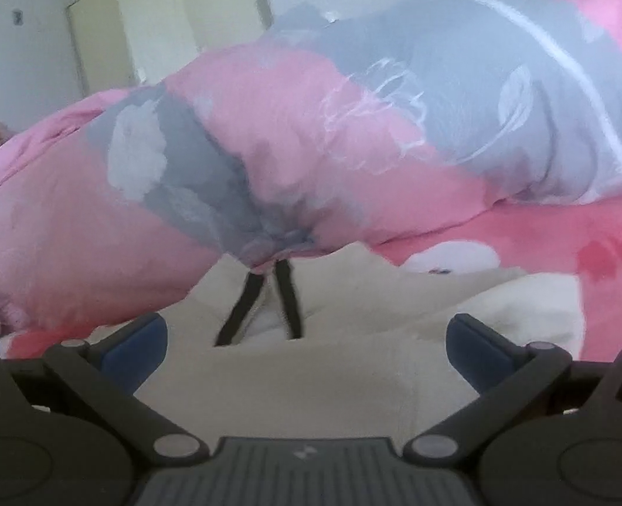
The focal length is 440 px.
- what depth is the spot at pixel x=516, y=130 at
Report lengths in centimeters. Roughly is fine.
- 35 cm.
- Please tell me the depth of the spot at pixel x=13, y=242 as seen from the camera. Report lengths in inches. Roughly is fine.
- 17 in.
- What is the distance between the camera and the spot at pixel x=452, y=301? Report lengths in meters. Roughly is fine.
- 0.29 m.
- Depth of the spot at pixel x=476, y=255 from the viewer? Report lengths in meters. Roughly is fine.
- 0.40 m.
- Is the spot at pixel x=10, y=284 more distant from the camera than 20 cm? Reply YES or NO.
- YES.
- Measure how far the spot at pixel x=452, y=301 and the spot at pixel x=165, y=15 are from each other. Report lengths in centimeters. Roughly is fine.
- 220 cm.
